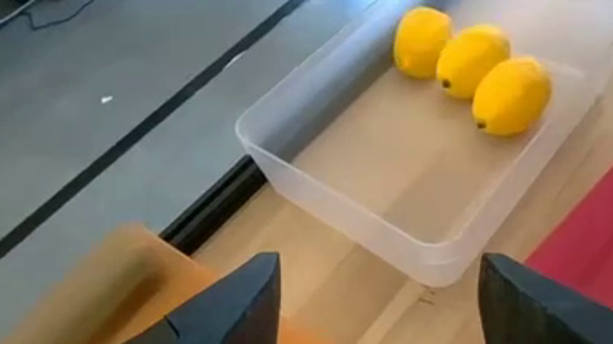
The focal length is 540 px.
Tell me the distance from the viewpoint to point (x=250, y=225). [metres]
0.413 metres
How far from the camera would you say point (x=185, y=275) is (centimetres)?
35.8 centimetres
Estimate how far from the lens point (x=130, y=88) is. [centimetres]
206.8 centimetres
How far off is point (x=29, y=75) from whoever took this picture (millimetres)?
2293 millimetres
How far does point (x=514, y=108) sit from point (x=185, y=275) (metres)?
0.258 metres
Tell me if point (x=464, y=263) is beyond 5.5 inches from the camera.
Yes
